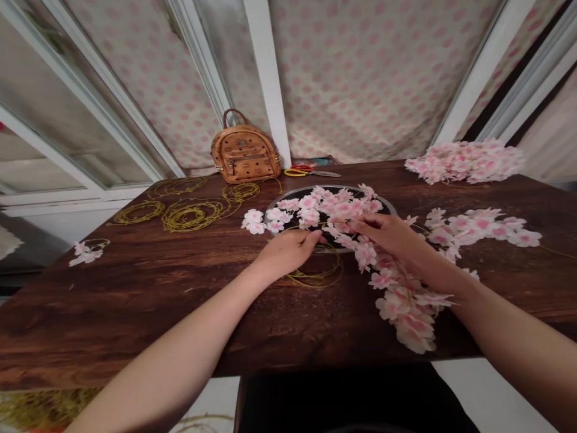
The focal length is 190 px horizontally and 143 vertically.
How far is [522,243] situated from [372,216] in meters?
0.282

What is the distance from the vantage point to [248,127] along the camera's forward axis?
57.3 cm

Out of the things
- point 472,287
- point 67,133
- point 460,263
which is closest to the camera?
point 472,287

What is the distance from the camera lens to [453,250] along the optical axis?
304 mm

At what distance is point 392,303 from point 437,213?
28.0 centimetres

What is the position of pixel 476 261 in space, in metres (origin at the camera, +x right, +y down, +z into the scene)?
(0.323, 0.102, 0.309)

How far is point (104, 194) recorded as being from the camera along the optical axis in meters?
0.854

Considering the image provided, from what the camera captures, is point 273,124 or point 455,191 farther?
point 273,124

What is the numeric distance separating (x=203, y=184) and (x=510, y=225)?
80.0 cm

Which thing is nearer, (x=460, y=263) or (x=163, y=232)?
(x=460, y=263)

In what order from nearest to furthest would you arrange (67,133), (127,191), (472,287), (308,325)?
1. (472,287)
2. (308,325)
3. (67,133)
4. (127,191)

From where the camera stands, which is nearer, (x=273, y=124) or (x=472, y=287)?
(x=472, y=287)

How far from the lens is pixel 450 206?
0.436m

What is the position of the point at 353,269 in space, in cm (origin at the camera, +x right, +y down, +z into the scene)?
(11.0, 11.8, 31.5)

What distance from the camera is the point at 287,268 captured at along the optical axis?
26.3 cm

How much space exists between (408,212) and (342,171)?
317mm

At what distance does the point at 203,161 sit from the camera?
77.8cm

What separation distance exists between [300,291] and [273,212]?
232 mm

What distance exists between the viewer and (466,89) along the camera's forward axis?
0.541 metres

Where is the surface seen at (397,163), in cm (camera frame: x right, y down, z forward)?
(40.9, -26.6, 67.7)

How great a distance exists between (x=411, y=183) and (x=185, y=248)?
635mm

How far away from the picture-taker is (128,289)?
13.53 inches

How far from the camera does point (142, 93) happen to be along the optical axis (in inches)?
22.87
